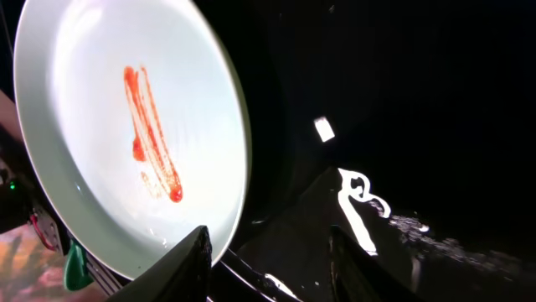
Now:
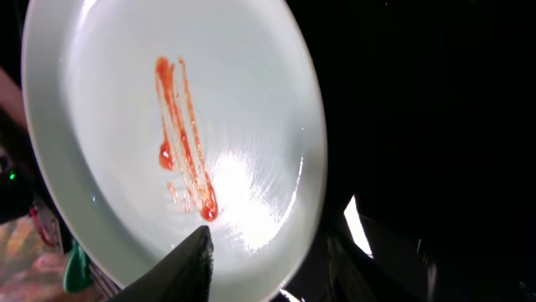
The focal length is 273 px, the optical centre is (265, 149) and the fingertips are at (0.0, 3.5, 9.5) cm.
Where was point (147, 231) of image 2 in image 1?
[129, 217]
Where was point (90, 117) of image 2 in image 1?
[74, 123]
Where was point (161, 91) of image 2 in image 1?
[129, 94]
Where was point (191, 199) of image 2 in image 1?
[161, 184]
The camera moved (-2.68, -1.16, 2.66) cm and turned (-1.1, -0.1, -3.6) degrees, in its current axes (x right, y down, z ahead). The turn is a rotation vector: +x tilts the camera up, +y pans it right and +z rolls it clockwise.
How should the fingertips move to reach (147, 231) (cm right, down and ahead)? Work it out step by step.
In image 1: (129, 217)
Lens distortion: small
With the camera's turn undone = (129, 217) rotated by (1.1, 0.1, 3.6) degrees = (126, 203)
Disparity in y = 203 - 231 = -28 px
Pixels from centre = 203 - 149 = 54 px
Depth = (focal length × move down - pixels from centre × move ahead) / disparity = (273 × (-1.16) - 54 × 2.66) / (-28) = (-316.68 - 143.64) / (-28) = -460.32 / (-28) = 16.4 cm
Right of the camera = (x - centre x) × depth / focal length = (147 - 265) × 16.4 / 273 = -7.1 cm
Down from the camera = (y - centre y) × depth / focal length = (231 - 149) × 16.4 / 273 = 4.9 cm
Offset = (right, down, depth) - fingertips = (-7.1, 4.9, 16.4) - (0.0, 3.5, 9.5) = (-7.1, 1.4, 6.9) cm
Between the fingers? no
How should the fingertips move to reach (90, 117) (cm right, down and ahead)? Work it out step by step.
In image 1: (74, 123)
Lens distortion: small
With the camera's turn undone = (74, 123) rotated by (1.1, 0.1, 3.6) degrees = (76, 106)
Disparity in x = 76 - 90 = -14 px
Pixels from centre = 76 - 265 = -189 px
Depth = (focal length × move right - pixels from centre × move ahead) / disparity = (273 × (-2.68) - (-189) × 2.66) / (-14) = (-731.64 - (-502.74)) / (-14) = -228.9 / (-14) = 16.4 cm
Right of the camera ≈ -10.7 cm
Down from the camera ≈ -1.9 cm
Offset = (right, down, depth) - fingertips = (-10.7, -1.9, 16.4) - (0.0, 3.5, 9.5) = (-10.7, -5.4, 6.9) cm
Between the fingers? no
